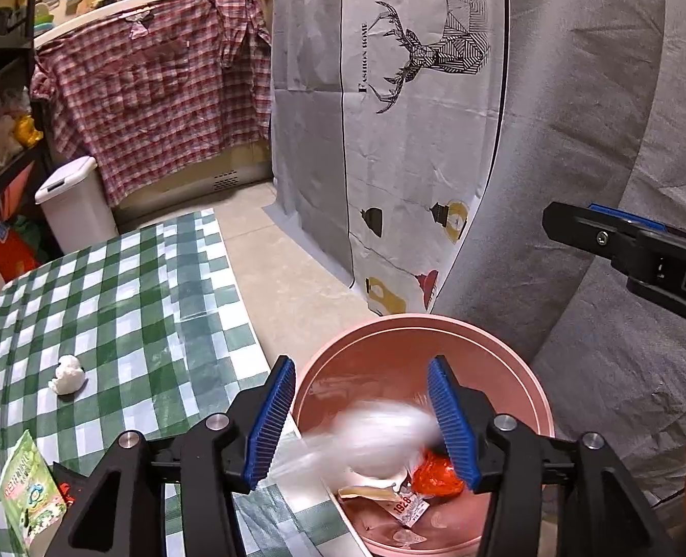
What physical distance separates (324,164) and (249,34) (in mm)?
611

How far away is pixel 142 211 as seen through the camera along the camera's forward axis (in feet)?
3.24

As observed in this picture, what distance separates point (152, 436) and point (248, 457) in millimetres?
192

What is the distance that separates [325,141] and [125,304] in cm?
51.0

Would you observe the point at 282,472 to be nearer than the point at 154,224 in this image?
Yes

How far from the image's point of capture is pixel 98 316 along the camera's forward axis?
0.28 m

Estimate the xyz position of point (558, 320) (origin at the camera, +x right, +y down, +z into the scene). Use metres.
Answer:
(0.247, 0.048, 0.298)

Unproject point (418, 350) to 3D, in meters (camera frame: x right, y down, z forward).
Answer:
(0.087, 0.084, 0.352)

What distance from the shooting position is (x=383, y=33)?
0.35 meters

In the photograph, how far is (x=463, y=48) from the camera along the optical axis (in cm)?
27.6

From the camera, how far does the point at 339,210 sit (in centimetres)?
68.4

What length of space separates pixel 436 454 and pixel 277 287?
1.829 feet

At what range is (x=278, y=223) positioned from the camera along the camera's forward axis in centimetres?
99.1

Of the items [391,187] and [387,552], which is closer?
[387,552]

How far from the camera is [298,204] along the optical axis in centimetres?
91.7

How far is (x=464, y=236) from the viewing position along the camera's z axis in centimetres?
39.9
